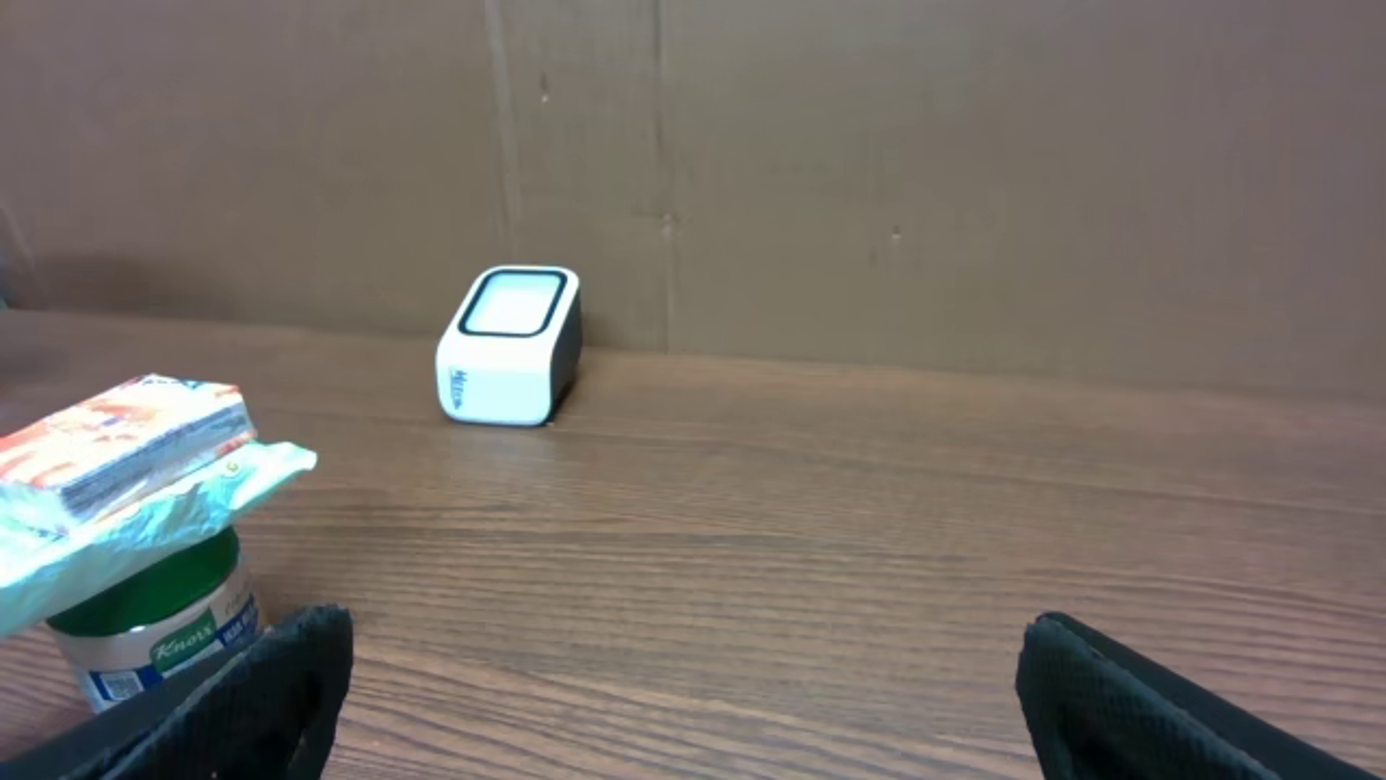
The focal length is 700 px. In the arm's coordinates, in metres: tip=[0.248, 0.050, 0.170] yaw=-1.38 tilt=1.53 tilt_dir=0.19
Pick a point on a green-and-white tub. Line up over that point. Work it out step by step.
Green-and-white tub: pixel (150, 631)
Going straight down, the gripper lands: below the picture
Offset right in the picture ≈ -0.208 m
Offset up in the picture ≈ 0.126 m
Picture right, in the arm's axes = (cos(yaw), sin(yaw)) = (cos(-1.38), sin(-1.38)) = (0.190, -0.982)
Picture up, in the arm's axes = (-sin(yaw), cos(yaw)) = (0.982, 0.190)
Move = offset right · picture right + offset up · picture up = -0.208 · (0.190, -0.982) + 0.126 · (0.982, 0.190) = (0.084, 0.228) m
Target = tip + move = (0.248, 0.050) + (0.084, 0.228) = (0.332, 0.278) m
Length of the move = √(0.084² + 0.228²) = 0.243 m
Lined up to begin with (within 0.02 m)? 0.243 ≥ 0.02, so no
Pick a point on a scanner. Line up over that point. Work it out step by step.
Scanner: pixel (514, 343)
Going straight down, the gripper lands: below the picture
Offset right in the picture ≈ -0.130 m
Offset up in the picture ≈ 0.405 m
Picture right, in the arm's axes = (cos(yaw), sin(yaw)) = (cos(-1.38), sin(-1.38)) = (0.190, -0.982)
Picture up, in the arm's axes = (-sin(yaw), cos(yaw)) = (0.982, 0.190)
Move = offset right · picture right + offset up · picture up = -0.130 · (0.190, -0.982) + 0.405 · (0.982, 0.190) = (0.373, 0.205) m
Target = tip + move = (0.248, 0.050) + (0.373, 0.205) = (0.621, 0.255) m
Length of the move = √(0.373² + 0.205²) = 0.426 m
Lined up to begin with (within 0.02 m)? 0.426 ≥ 0.02, so no
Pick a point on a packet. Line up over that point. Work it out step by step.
Packet: pixel (131, 458)
Going straight down, the gripper lands: below the picture
Offset right in the picture ≈ -0.205 m
Offset up in the picture ≈ 0.147 m
Picture right, in the arm's axes = (cos(yaw), sin(yaw)) = (cos(-1.38), sin(-1.38)) = (0.190, -0.982)
Picture up, in the arm's axes = (-sin(yaw), cos(yaw)) = (0.982, 0.190)
Move = offset right · picture right + offset up · picture up = -0.205 · (0.190, -0.982) + 0.147 · (0.982, 0.190) = (0.105, 0.229) m
Target = tip + move = (0.248, 0.050) + (0.105, 0.229) = (0.353, 0.279) m
Length of the move = √(0.105² + 0.229²) = 0.252 m
Lined up to begin with (within 0.02 m)? 0.252 ≥ 0.02, so no
